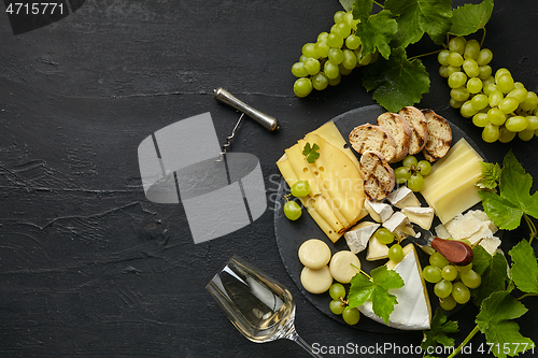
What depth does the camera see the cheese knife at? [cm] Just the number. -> 69.3
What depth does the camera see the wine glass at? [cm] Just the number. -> 65.5
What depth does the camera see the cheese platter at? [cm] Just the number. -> 75.6
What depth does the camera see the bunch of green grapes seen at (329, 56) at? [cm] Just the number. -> 73.4
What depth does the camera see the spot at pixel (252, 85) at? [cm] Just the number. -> 78.4
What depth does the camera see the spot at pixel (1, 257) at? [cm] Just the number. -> 77.7
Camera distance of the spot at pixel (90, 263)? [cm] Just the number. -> 77.4
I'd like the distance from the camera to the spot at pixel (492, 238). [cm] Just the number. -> 73.2
